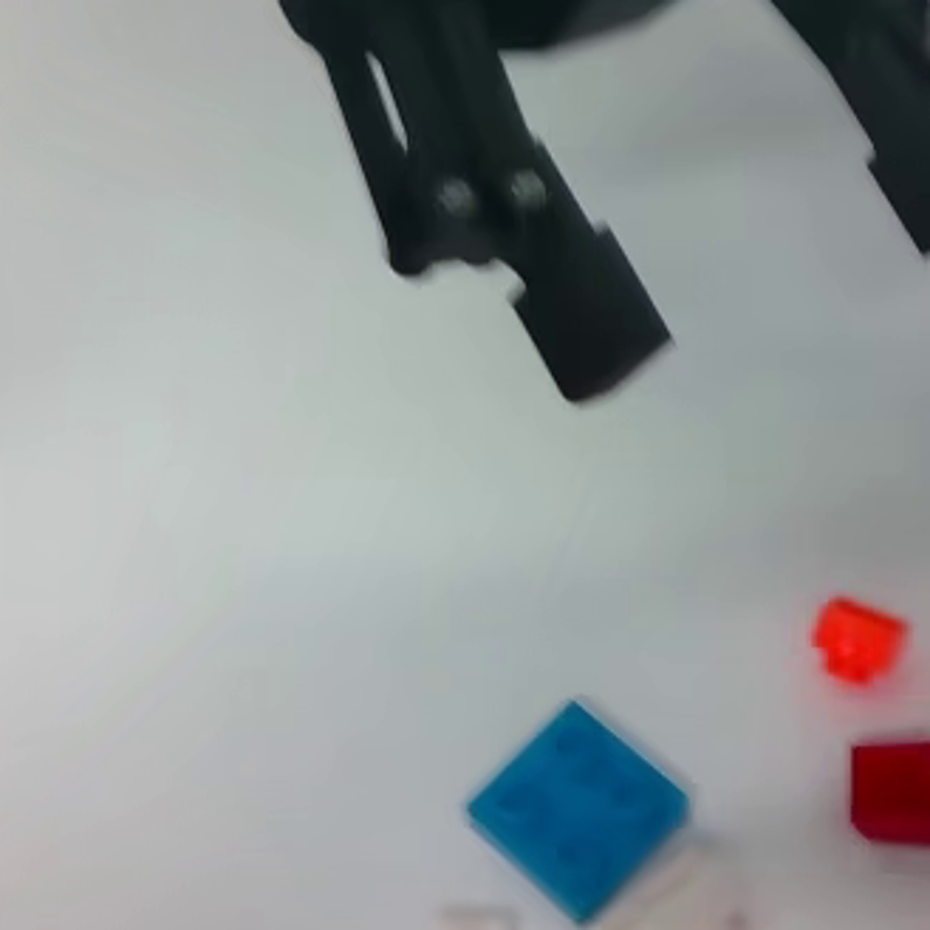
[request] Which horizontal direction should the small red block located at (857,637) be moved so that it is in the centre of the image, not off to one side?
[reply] left
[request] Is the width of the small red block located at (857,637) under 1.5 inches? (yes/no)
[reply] yes
